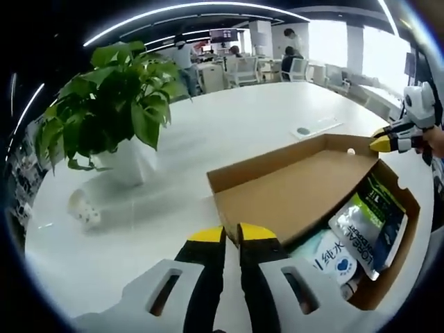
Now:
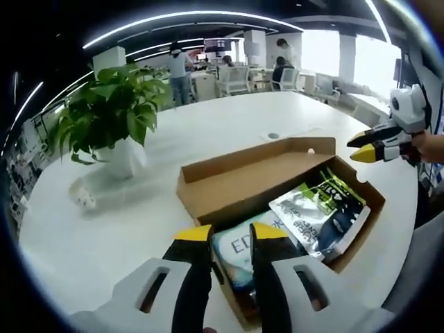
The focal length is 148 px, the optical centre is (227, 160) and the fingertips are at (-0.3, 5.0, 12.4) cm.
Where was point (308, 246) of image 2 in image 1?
[366, 266]
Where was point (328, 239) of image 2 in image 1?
[381, 255]
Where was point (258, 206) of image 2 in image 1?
[316, 225]
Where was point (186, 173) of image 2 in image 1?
[213, 179]
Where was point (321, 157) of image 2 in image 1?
[364, 160]
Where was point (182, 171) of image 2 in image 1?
[208, 177]
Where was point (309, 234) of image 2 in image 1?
[366, 252]
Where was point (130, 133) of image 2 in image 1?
[136, 132]
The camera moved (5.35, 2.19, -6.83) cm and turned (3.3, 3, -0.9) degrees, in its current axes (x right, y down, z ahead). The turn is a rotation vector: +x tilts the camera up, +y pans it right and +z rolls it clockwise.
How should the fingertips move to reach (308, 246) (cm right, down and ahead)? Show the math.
In image 1: (366, 266)
Lens distortion: too large to triangulate
Depth ≈ 14.5 cm
Right of the camera ≈ 10.3 cm
Down from the camera ≈ 11.0 cm
Offset = (right, down, depth) - fingertips = (10.3, 11.0, 14.5) - (-0.3, 5.0, 12.4) = (10.6, 6.0, 2.1) cm
If I closed now, would that point be between the fingertips? no
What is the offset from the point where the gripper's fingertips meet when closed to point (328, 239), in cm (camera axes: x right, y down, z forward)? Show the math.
In image 1: (381, 255)
Lens distortion: too large to triangulate
Depth ≈ 14.4 cm
Right of the camera ≈ 13.7 cm
Down from the camera ≈ 10.7 cm
Offset = (right, down, depth) - fingertips = (13.7, 10.7, 14.4) - (-0.3, 5.0, 12.4) = (14.0, 5.7, 2.0) cm
If I closed now, would that point be between the fingertips? no
